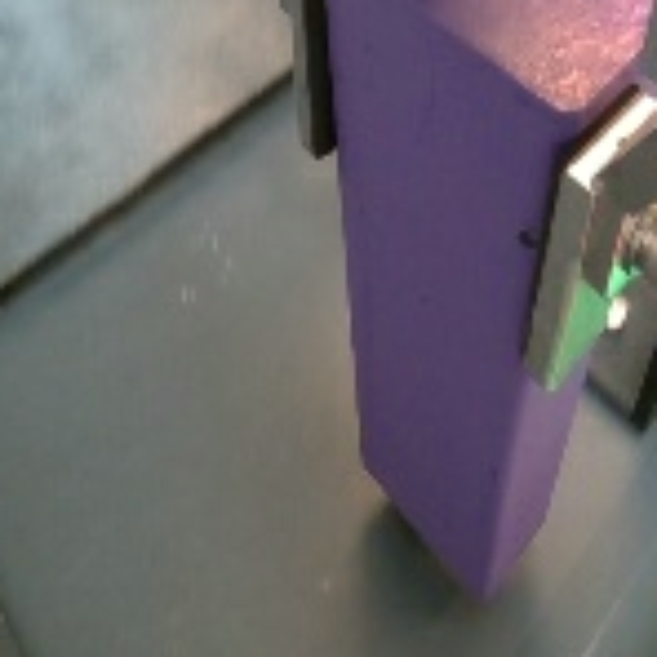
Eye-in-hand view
distance camera to the point at 46,250 ... 322 millimetres
the point at 77,623 range from camera ... 245 millimetres
which farther the point at 126,197 or the point at 472,126 ... the point at 126,197
